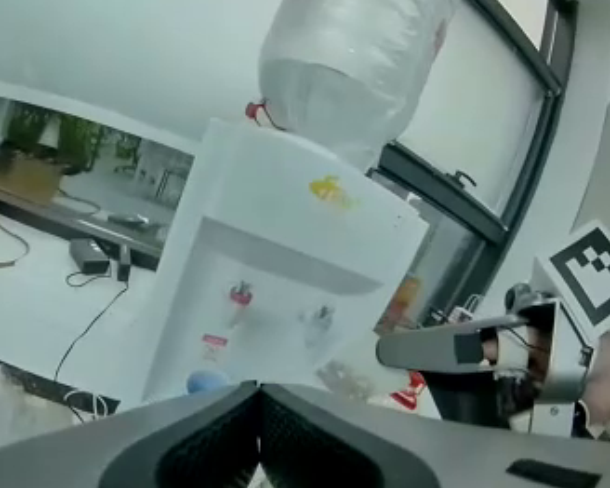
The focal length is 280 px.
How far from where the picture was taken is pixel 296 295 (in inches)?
14.75

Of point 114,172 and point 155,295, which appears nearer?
point 155,295

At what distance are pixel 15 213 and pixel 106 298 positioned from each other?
1.624 ft

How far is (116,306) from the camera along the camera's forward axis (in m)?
0.577

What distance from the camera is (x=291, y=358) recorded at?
15.80 inches

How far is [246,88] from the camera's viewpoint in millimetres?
800

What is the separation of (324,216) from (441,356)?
181mm

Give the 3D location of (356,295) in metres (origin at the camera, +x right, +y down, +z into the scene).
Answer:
(0.071, 0.070, 0.386)

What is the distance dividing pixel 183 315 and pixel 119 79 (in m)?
0.802

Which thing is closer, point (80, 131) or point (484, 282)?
point (80, 131)

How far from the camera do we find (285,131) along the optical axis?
37.5 cm

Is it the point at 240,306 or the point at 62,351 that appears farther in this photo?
the point at 62,351

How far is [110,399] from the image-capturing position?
1.966 feet

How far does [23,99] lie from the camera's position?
0.571 metres

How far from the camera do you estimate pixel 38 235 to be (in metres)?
0.629

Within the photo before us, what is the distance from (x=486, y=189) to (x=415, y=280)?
54.7 cm

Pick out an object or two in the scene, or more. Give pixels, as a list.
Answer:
- blue cup (203, 382)

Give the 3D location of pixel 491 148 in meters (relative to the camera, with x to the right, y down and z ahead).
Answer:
(0.857, -0.431, 1.169)
